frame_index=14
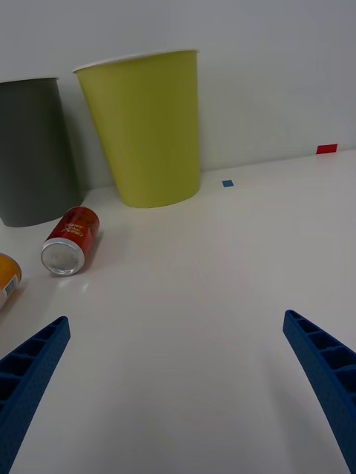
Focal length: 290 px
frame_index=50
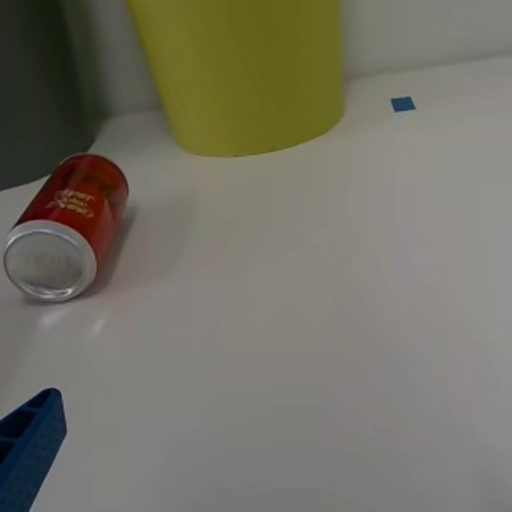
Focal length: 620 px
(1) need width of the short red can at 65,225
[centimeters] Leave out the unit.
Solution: 5.2
